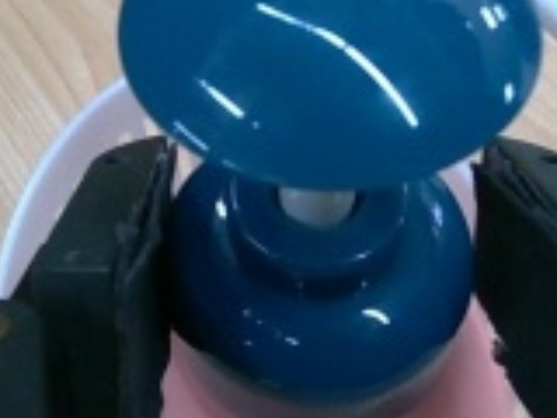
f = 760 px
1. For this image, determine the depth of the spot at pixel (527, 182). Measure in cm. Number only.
8.8
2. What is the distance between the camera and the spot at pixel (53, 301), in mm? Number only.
71
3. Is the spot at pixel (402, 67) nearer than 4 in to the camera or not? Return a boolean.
True
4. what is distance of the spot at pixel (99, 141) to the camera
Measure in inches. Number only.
5.8
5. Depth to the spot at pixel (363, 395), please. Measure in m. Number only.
0.080
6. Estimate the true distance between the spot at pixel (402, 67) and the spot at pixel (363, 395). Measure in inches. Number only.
1.5
